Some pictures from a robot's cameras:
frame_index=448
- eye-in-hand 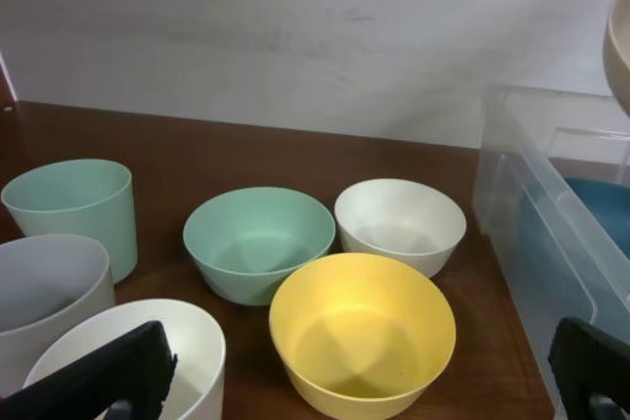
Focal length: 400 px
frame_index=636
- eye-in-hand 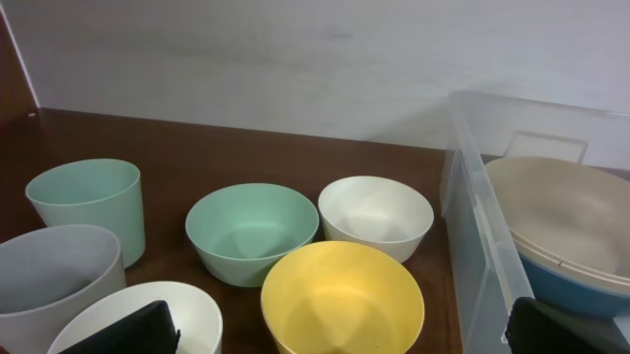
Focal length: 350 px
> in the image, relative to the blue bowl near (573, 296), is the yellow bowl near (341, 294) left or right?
left
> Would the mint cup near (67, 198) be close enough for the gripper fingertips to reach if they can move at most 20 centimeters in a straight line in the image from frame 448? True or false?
false
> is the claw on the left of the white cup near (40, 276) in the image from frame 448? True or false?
false
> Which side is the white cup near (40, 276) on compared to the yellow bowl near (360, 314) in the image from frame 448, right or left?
left
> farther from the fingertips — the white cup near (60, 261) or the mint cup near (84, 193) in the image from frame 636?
the mint cup
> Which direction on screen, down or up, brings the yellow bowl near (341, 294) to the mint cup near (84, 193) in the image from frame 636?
up
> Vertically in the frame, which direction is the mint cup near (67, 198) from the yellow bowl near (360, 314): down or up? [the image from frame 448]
up
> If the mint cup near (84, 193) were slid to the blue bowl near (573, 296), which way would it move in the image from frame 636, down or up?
down
